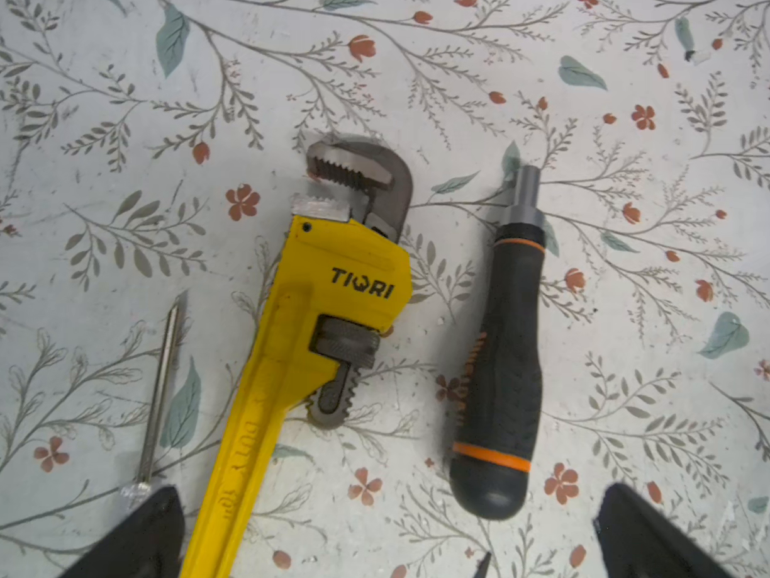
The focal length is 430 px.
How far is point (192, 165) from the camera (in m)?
0.207
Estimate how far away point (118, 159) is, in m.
0.202
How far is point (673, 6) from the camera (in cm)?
27.9
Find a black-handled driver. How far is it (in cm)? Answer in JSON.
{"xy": [501, 375], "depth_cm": 17.5}
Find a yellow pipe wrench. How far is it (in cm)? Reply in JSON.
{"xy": [342, 284], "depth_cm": 18.3}
